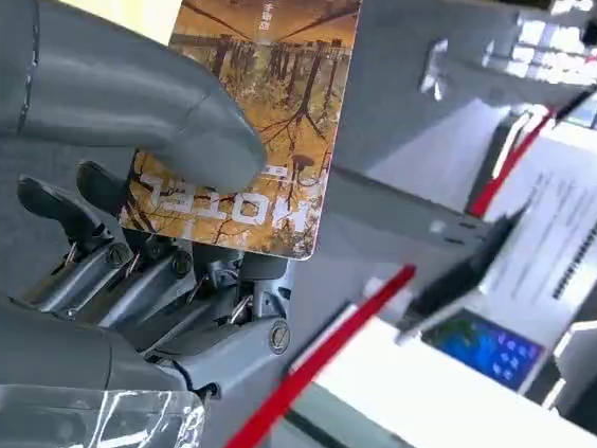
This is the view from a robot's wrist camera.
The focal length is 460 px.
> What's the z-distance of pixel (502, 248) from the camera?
It's 3.8 feet away.
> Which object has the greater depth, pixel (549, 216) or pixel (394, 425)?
Pixel (549, 216) lies farther out.
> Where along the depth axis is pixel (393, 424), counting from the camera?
The depth is 9.2 feet.
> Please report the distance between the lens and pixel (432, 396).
That's 9.9 feet.
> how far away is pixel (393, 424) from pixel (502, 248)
Close to 6.7 feet.
